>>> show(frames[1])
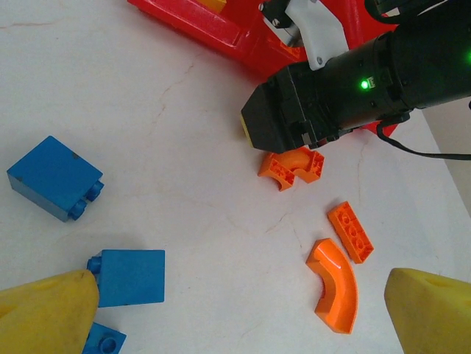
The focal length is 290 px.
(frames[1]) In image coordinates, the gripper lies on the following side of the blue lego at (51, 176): right.
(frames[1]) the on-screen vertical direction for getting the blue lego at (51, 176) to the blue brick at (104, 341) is down
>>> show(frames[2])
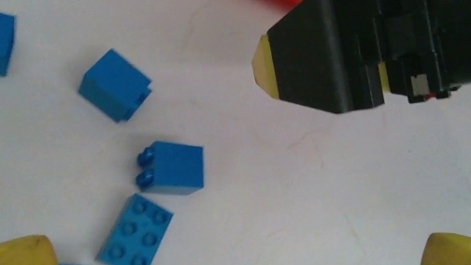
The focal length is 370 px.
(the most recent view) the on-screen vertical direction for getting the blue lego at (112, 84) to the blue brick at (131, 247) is down
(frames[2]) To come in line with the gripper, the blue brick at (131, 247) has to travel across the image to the right.
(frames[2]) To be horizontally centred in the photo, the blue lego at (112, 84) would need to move right.
